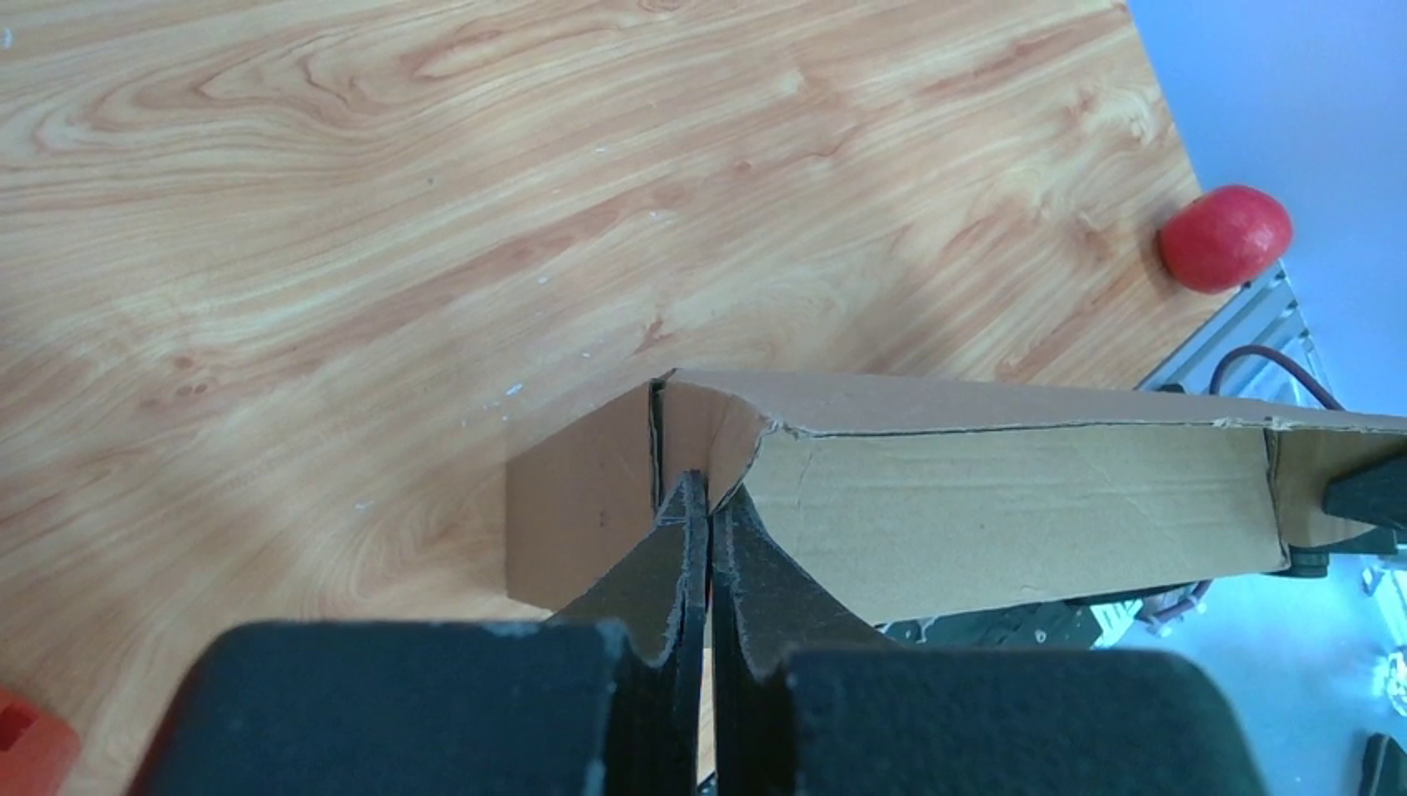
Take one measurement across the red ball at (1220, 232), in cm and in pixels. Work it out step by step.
Actual size ≈ 6.9 cm
Opposite edges: (1198, 200), (1254, 278)
Size in the image = sqrt((1254 - 1198)^2 + (278 - 200)^2) = 96 px
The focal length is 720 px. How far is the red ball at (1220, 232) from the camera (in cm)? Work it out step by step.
Depth = focal length * actual size / size in the image = 720 * 6.9 / 96 = 51.8 cm
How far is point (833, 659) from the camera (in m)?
0.033
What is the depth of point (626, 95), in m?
0.367
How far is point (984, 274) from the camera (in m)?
0.472
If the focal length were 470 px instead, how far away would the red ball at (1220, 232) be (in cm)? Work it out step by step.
Depth = focal length * actual size / size in the image = 470 * 6.9 / 96 = 33.8 cm
